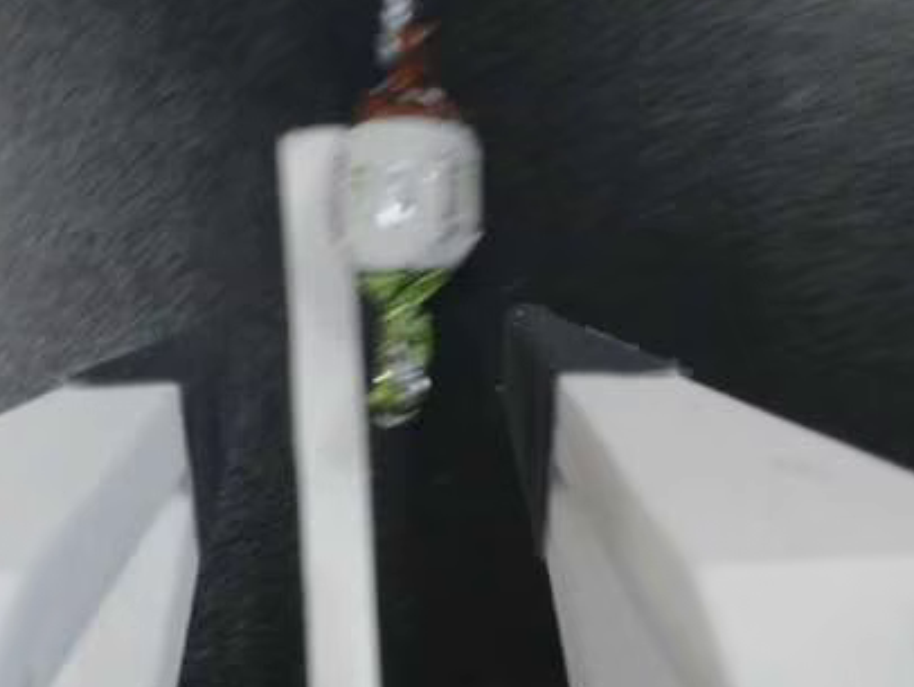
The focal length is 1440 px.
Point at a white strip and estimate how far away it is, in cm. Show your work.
Position in the image: (323, 311)
Endpoints: (297, 471), (367, 467)
Size in pixels = √((367 − 297)² + (471 − 467)²) = 70 px
Real size ≈ 1.0 cm
Distance from the camera = focal length × real size / size in pixels = 1440 × 1.0 / 70 = 20.6 cm
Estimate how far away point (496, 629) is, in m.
0.209
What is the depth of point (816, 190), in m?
0.215
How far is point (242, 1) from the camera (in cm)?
22.4
